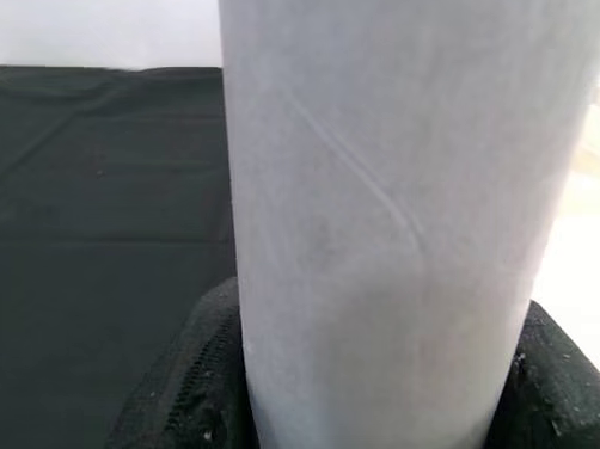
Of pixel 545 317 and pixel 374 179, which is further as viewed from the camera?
pixel 545 317

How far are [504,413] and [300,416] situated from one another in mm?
28

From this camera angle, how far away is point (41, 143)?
20.52 inches

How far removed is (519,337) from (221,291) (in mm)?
44

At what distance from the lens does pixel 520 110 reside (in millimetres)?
49

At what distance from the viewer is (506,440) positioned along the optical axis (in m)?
0.064

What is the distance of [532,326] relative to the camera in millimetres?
68

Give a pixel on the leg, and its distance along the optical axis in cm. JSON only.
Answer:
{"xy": [409, 191], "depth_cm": 5.0}

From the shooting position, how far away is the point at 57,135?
1.763 feet

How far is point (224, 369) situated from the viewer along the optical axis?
6.5 cm

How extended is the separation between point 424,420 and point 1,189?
0.482 m

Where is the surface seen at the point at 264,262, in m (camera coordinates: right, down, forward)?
(-0.004, 0.004, 0.056)

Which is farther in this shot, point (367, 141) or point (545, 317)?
point (545, 317)

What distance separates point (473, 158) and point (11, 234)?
16.26 inches

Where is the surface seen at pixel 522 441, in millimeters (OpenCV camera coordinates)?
(29, 28, 61)

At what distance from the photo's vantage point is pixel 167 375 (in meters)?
0.064

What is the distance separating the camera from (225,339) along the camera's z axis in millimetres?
68
